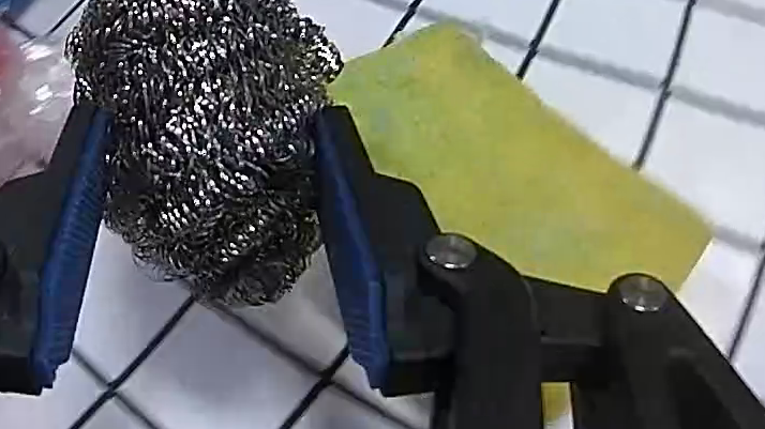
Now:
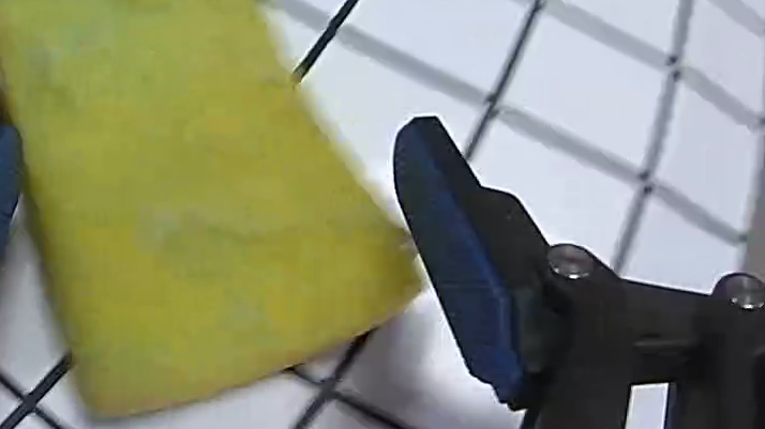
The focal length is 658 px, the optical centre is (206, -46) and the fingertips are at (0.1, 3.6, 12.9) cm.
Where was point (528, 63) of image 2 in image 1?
[690, 50]
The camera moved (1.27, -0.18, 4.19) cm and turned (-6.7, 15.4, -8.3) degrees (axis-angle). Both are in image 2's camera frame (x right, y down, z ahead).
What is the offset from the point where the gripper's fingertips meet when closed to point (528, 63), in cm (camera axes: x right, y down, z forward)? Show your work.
Match in image 1: (690, 50)
Lens distortion: too large to triangulate
Depth ≈ 15.3 cm
Right of the camera ≈ 8.3 cm
Down from the camera ≈ 2.8 cm
Offset = (right, down, depth) − fingertips = (8.3, 2.8, 15.3) − (0.1, 3.6, 12.9) = (8.2, -0.8, 2.4) cm
Between the fingers? no
